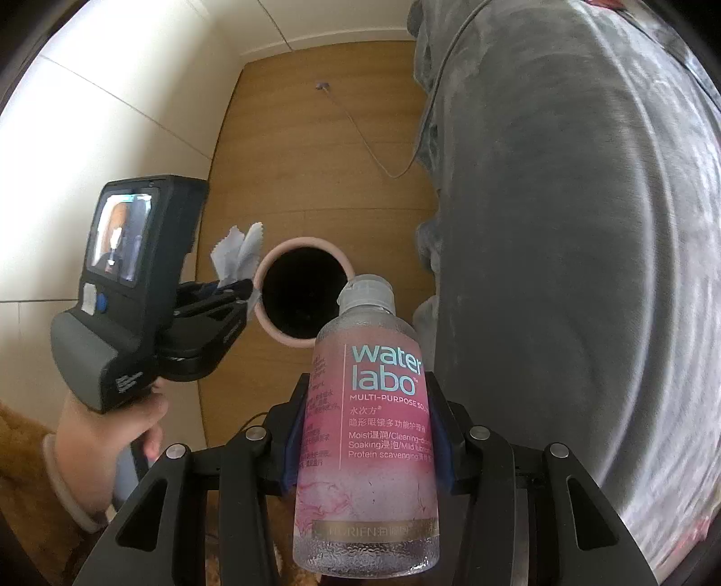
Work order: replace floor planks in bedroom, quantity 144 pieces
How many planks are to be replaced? 144 pieces
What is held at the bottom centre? A clear bottle with a pink label
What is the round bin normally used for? Holding rubbish
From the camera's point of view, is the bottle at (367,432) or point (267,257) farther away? point (267,257)
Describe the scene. A black gripper holds a clear bottle with a pink label above a wooden floor. To the left, a hand holds a dark handheld device with a screen, near a round bin with a pale pink rim. Grey soft fabric covers the right side, and white panels stand on the left.
